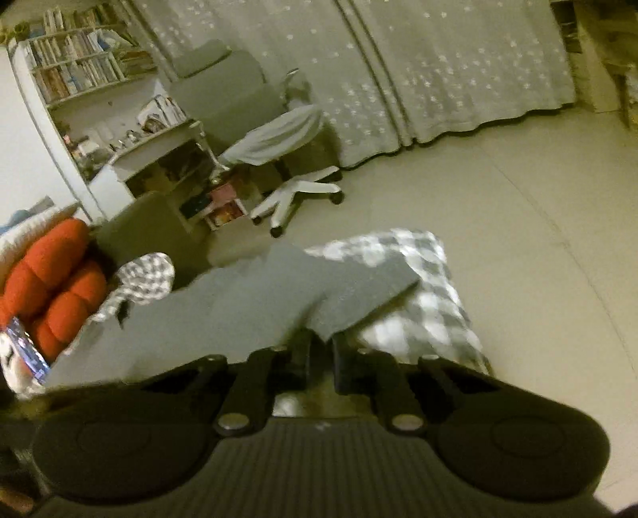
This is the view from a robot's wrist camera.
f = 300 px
Relative to the camera, the spot at pixel <336, 286> sits at a depth of 17 centimeters.
The spot at pixel <319, 50> and the spot at pixel <527, 230> differ in depth, and the closer of them is the spot at pixel <527, 230>.
The spot at pixel <87, 298> lies at a distance from the spot at pixel <527, 230> of about 113 centimeters.
The spot at pixel <505, 193> and the spot at pixel <180, 48> differ in depth, and the closer of them is the spot at pixel <505, 193>.
